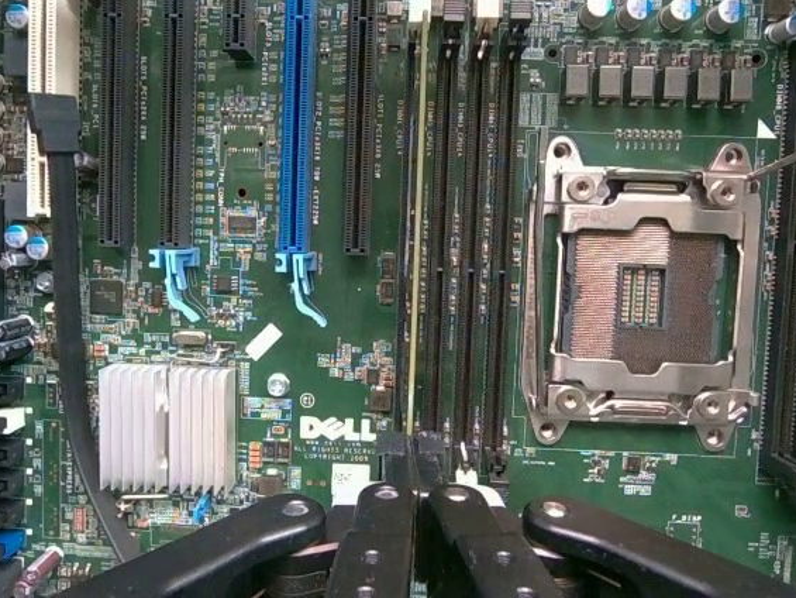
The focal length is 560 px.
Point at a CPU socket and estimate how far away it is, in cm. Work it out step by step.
Location: (643, 277)
Edges: (638, 422), (646, 171)
Apparent size = √((646 − 638)² + (422 − 171)²) = 251 px
Actual size ≈ 8.3 cm
Depth = focal length × actual size ÷ apparent size = 560 × 8.3 ÷ 251 = 18.5 cm
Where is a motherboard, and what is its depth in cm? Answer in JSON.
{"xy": [417, 175], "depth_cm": 18.2}
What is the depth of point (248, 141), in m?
0.189
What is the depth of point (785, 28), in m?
0.173
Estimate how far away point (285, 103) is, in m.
0.180
